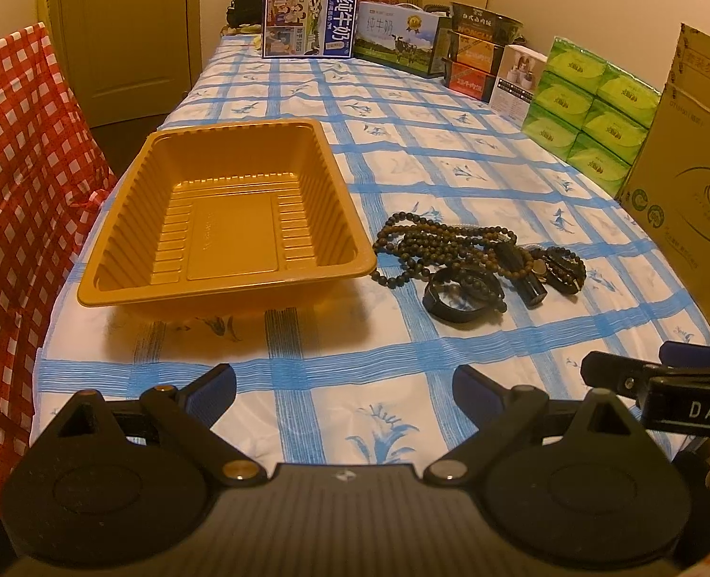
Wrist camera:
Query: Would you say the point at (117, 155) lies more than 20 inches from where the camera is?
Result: Yep
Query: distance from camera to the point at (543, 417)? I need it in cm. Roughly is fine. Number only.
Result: 8
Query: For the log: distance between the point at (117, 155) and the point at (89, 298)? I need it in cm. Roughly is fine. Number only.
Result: 166
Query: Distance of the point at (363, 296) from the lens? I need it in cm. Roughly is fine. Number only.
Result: 31
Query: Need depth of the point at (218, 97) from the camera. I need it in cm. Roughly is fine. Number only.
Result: 61
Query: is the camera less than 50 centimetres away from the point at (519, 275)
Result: Yep
